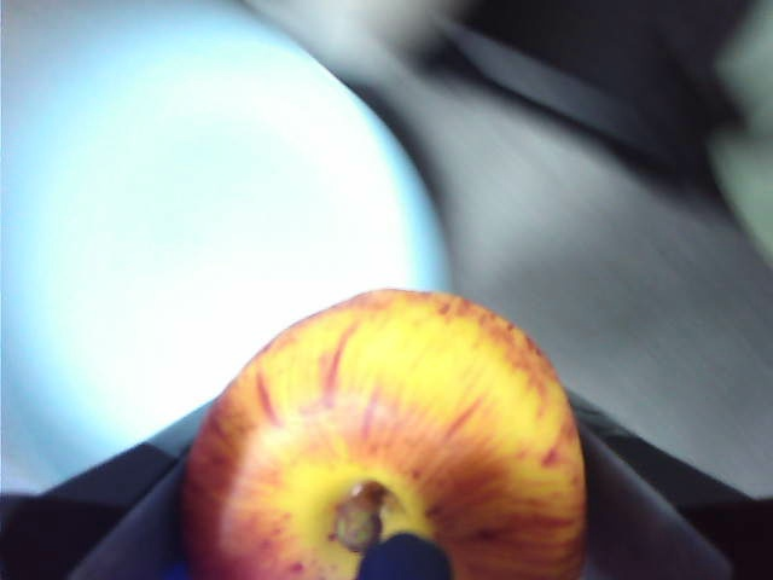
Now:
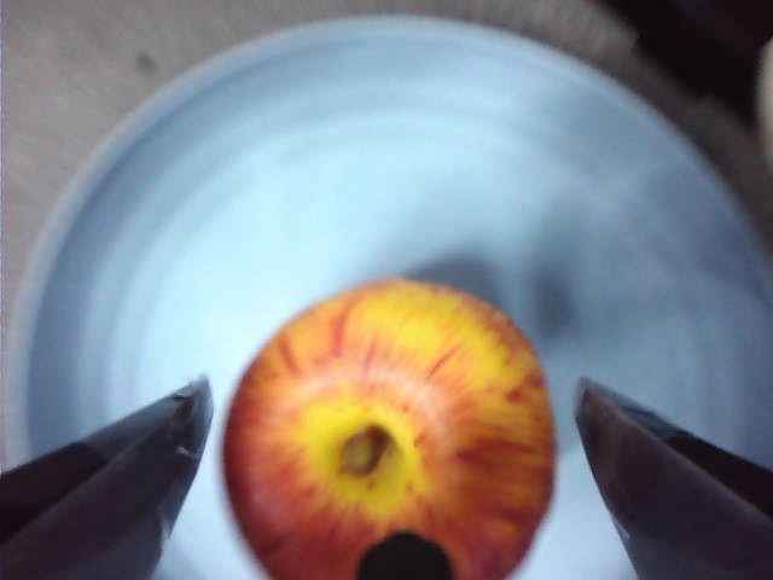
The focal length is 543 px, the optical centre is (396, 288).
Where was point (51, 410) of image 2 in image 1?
out of view
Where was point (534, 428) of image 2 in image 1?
moved
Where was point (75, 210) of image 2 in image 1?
out of view
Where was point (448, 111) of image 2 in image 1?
[195, 77]
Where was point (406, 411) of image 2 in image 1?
moved
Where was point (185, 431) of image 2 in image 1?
on the gripper
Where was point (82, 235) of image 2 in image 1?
out of view
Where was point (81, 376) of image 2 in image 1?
out of view
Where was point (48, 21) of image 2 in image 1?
out of view
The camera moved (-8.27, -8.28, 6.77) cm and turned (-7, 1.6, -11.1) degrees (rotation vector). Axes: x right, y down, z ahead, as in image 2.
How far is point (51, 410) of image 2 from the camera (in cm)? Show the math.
Same point in image 1: out of view, so can't triangulate
Depth ≈ 14.6 cm
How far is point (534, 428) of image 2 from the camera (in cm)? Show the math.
Same point in image 1: it moved, so can't triangulate
Depth ≈ 9.0 cm
